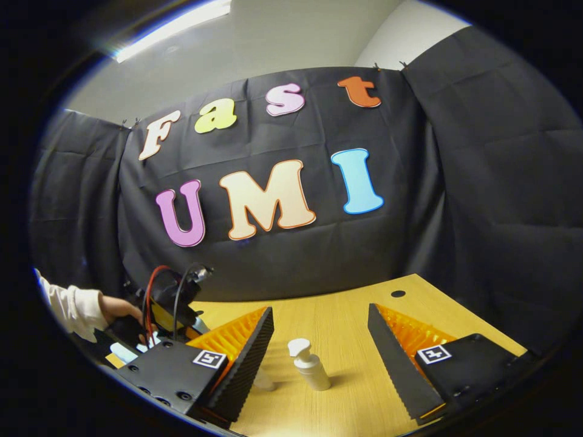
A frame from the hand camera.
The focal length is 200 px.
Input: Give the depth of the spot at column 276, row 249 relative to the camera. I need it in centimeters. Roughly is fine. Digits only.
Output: 78
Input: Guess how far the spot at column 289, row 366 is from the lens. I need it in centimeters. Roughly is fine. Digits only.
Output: 37
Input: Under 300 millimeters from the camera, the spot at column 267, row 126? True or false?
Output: False
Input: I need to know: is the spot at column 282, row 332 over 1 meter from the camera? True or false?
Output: False
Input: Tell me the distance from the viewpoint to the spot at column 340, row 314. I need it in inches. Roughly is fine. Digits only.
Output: 23
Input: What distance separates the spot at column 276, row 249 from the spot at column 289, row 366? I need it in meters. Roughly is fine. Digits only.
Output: 0.51
